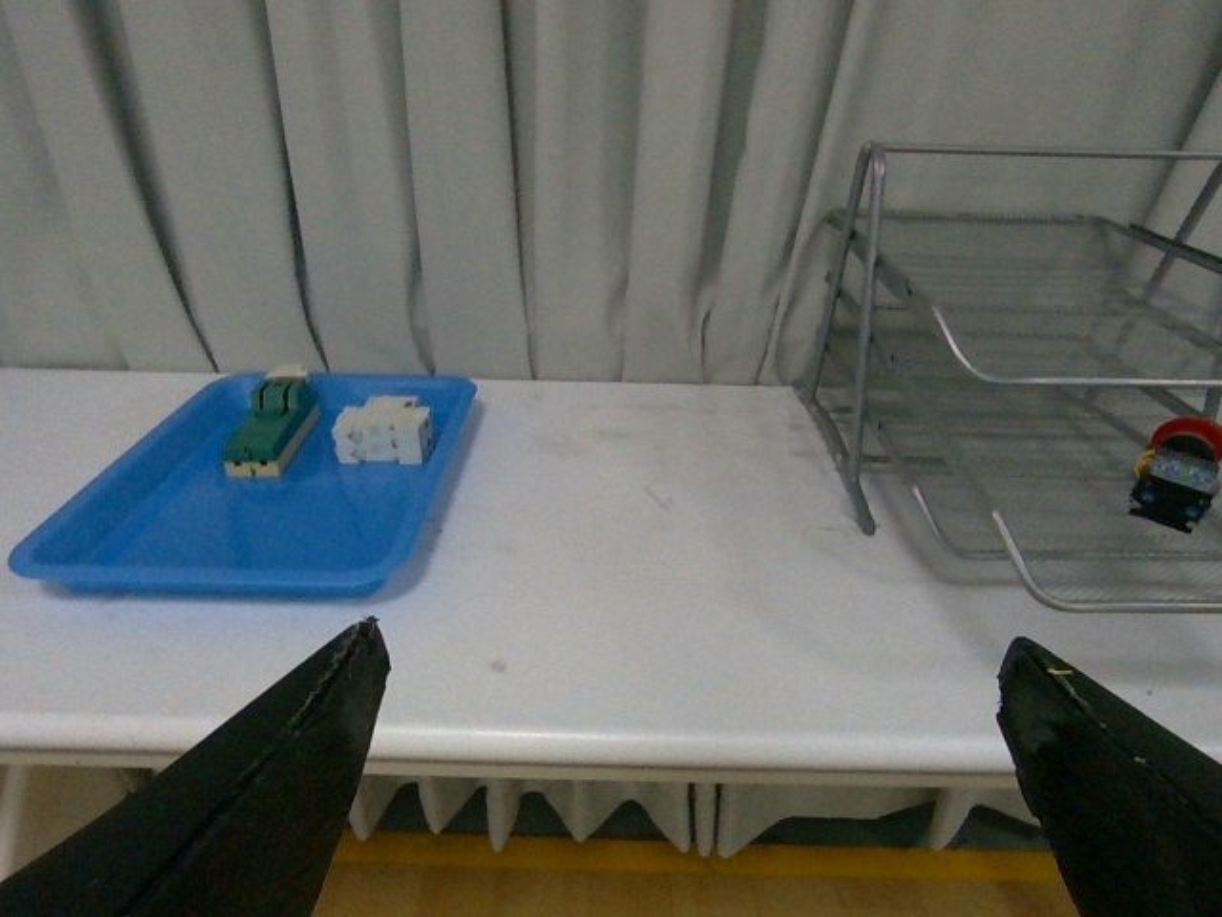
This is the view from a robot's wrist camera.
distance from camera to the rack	46 cm
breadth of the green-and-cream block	6 cm
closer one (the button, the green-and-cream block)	the button
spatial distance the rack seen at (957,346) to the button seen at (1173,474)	14 cm
